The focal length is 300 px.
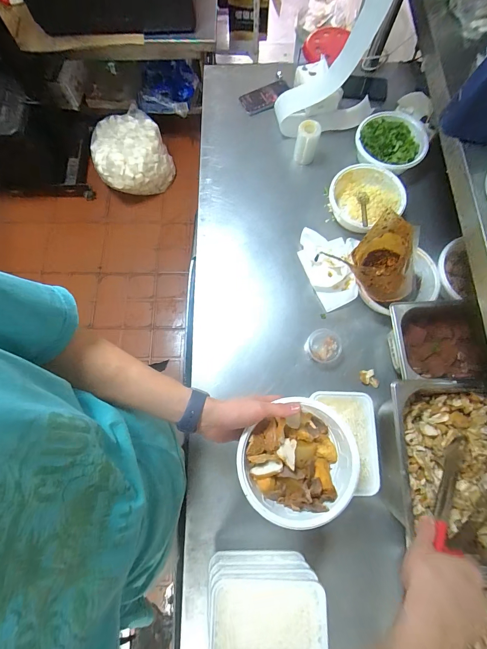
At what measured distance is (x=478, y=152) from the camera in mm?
499

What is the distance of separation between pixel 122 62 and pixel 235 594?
212.3 cm

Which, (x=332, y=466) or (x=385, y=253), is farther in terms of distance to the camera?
(x=385, y=253)

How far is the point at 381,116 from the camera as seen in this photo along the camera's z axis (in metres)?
0.759

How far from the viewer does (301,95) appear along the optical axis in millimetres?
741

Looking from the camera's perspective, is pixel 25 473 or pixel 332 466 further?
pixel 332 466

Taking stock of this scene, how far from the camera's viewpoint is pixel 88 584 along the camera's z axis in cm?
25.3

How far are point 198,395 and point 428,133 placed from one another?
839mm

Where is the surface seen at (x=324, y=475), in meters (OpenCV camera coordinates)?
(0.121, 0.226, 0.449)

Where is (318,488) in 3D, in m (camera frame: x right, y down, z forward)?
(0.107, 0.232, 0.424)

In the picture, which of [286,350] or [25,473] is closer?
[25,473]

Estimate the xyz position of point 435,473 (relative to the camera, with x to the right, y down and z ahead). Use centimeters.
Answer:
(33.8, 26.4, 53.0)

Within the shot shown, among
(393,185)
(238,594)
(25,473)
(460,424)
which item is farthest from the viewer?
(393,185)

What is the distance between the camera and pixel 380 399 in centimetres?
61.2

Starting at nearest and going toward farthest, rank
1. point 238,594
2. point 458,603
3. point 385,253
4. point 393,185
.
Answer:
point 458,603, point 238,594, point 385,253, point 393,185

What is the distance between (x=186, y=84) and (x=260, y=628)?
211.2 centimetres

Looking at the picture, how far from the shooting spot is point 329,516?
41.2 centimetres

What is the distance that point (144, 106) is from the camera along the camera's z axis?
5.439 feet

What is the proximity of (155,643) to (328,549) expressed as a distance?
1.099 metres

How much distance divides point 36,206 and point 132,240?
25.55 inches

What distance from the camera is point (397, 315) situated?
1.892 ft

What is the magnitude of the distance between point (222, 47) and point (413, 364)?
258.1 cm

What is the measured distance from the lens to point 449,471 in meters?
0.457
